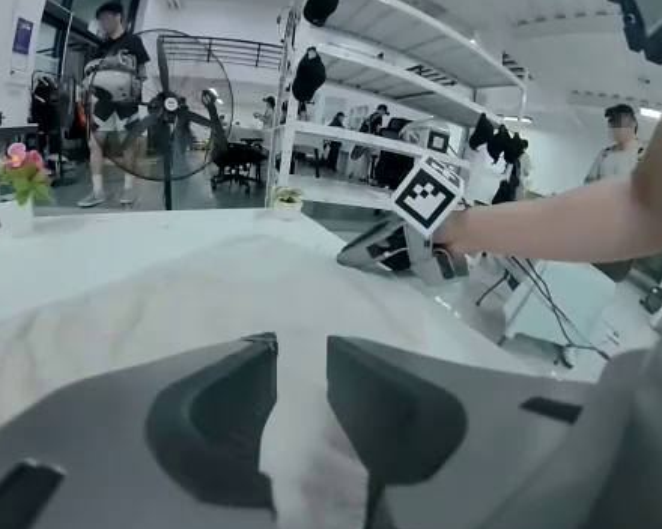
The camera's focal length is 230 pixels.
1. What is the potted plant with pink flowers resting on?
The potted plant with pink flowers is on the white table.
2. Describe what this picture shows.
A gripper's dark jaws hover over a white table in a busy workspace, while an arm reaches in with another gripper bearing a black-and-white square marker, and people, a large fan and metal shelves are in the background.
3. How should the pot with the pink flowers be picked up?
Gently by the pot, keeping it upright.
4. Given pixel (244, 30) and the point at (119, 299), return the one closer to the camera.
the point at (119, 299)
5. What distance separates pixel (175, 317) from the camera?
19.8 cm
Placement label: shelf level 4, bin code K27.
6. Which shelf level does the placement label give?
The label gives shelf level 4.
